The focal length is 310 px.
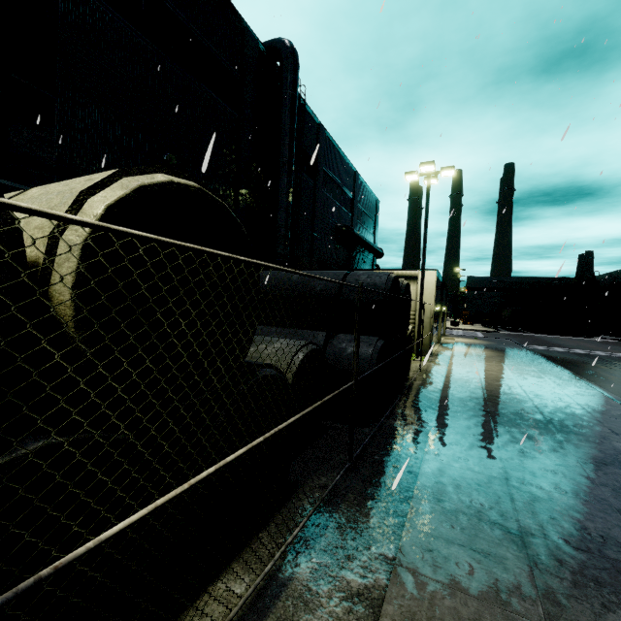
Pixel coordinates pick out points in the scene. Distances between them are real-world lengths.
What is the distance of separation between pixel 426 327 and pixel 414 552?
1593cm

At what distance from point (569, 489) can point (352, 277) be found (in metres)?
5.98

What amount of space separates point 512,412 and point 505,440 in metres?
2.23

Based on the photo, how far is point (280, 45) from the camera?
15.5m

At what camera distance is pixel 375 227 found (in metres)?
35.6

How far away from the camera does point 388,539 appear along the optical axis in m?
3.69

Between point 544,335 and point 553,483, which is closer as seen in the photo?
point 553,483

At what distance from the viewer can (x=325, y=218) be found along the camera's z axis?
23.4m

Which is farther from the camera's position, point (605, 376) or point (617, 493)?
point (605, 376)

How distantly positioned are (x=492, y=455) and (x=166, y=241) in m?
6.41

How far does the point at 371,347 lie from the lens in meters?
7.31

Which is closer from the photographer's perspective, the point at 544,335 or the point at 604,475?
the point at 604,475

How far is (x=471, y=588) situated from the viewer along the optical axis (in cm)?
290

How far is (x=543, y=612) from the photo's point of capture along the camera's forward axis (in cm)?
270

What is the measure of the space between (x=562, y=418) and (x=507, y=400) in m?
1.50

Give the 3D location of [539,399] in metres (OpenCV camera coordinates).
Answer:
(7.09, 2.76, 9.64)

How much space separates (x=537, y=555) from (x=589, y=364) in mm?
22157

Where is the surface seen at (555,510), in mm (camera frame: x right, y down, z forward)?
(3258, 2664, 4129)

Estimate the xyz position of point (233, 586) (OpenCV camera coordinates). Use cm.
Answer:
(-73, 262, 295)

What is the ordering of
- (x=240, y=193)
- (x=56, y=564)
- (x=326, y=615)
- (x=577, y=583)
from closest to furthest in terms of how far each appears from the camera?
(x=56, y=564) < (x=326, y=615) < (x=577, y=583) < (x=240, y=193)

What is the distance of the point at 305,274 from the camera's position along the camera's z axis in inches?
133

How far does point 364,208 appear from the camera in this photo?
3191 centimetres

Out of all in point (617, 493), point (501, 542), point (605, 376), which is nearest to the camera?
point (501, 542)
